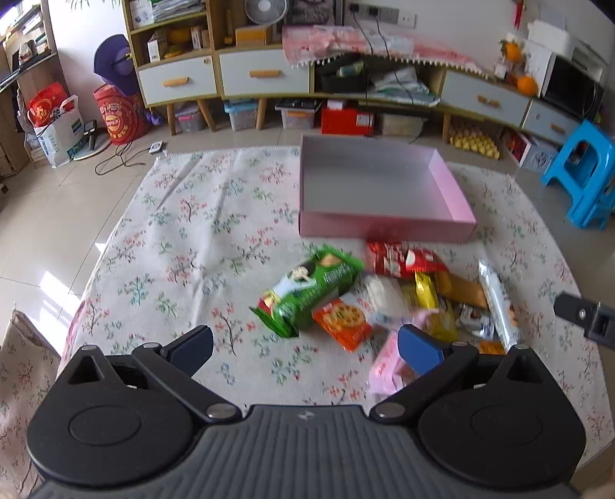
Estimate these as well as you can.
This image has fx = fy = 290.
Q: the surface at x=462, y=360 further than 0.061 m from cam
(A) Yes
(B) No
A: A
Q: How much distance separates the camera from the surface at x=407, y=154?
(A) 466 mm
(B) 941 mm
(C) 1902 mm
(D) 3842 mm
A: A
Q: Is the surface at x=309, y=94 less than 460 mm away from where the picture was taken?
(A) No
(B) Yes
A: A
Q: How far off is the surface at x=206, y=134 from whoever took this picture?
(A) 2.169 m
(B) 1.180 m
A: B
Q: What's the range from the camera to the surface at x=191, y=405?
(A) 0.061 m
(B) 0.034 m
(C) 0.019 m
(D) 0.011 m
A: A
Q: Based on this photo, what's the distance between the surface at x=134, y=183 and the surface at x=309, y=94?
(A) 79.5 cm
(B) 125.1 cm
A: A
